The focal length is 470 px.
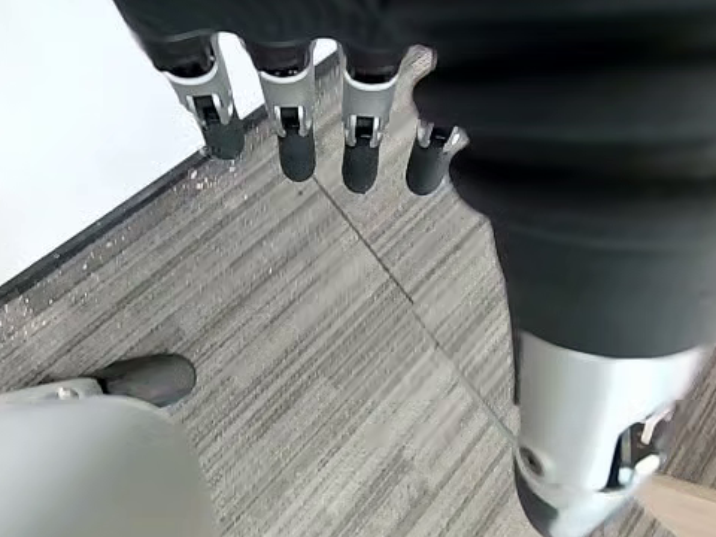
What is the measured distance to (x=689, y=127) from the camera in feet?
0.159

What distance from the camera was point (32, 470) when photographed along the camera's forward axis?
12.7 centimetres

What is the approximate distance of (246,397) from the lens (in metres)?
0.601

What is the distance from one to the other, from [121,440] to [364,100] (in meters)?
0.146

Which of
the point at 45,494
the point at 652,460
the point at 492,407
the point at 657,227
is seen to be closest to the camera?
the point at 657,227

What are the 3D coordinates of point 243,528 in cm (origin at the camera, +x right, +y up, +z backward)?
(-14.6, -33.4, -57.4)

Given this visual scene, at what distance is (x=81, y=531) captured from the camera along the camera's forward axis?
128mm

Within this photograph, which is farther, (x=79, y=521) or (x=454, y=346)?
(x=454, y=346)

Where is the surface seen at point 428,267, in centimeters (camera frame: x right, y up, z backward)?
(11.1, 0.0, -74.7)

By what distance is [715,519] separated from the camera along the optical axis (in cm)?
68.5

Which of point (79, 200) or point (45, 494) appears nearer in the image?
point (45, 494)

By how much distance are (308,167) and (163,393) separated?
44.1cm

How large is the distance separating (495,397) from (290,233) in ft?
1.393

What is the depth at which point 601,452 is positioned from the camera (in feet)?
0.243

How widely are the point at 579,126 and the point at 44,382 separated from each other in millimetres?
617

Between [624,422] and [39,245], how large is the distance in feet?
1.860

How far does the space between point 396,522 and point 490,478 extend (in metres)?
0.177

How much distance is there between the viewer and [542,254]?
0.062 meters

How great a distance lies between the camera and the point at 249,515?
579mm

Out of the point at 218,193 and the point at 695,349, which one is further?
the point at 218,193

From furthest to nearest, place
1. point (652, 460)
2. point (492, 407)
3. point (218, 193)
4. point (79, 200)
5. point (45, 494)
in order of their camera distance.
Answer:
1. point (492, 407)
2. point (218, 193)
3. point (79, 200)
4. point (45, 494)
5. point (652, 460)

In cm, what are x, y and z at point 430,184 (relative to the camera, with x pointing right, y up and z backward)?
(2.6, 3.1, -17.8)

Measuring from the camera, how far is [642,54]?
0.158 ft
